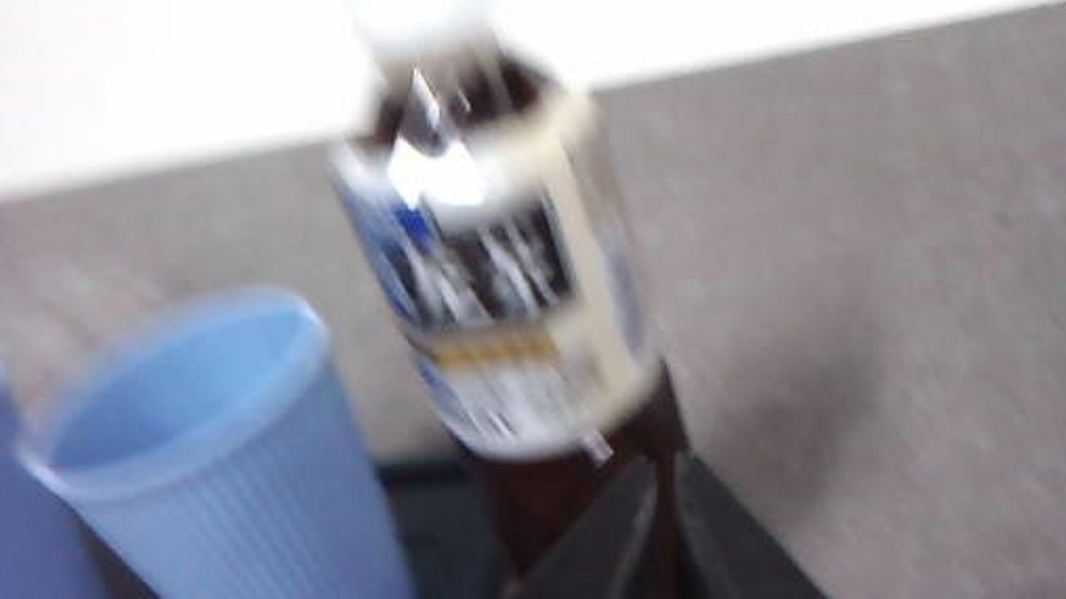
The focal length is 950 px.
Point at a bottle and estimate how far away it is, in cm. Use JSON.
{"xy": [478, 190], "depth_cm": 18.9}
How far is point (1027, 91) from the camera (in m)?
0.558
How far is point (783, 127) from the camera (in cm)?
59.6
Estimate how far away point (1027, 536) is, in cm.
29.5
